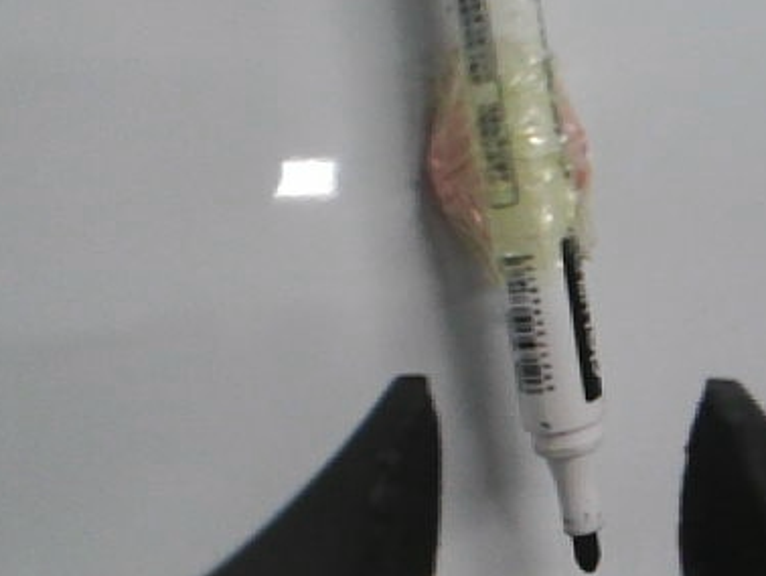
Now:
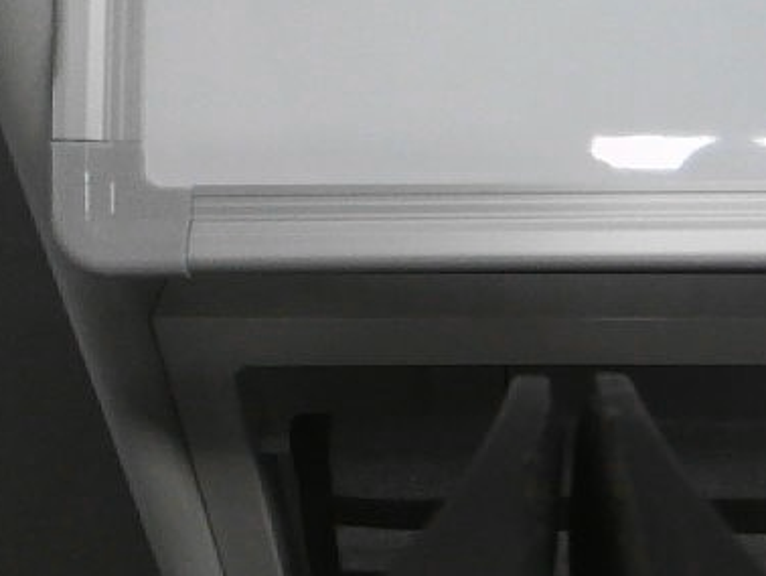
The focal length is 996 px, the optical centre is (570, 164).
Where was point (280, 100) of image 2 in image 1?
out of view
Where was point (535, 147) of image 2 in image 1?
out of view
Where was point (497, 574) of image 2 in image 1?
on the gripper
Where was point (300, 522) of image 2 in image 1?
out of view
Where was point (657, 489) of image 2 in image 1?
on the gripper
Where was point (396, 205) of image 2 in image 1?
out of view
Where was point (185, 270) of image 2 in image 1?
out of view
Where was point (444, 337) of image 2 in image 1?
out of view
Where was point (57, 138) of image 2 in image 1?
out of view
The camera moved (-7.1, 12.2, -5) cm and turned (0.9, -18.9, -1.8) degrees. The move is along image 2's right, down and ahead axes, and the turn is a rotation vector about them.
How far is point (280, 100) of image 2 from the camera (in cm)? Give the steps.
Same point in image 1: out of view, so can't triangulate
Depth by eye ≈ 24.1 cm
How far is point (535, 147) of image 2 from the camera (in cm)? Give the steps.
Same point in image 1: out of view, so can't triangulate
Depth by eye ≈ 24.1 cm
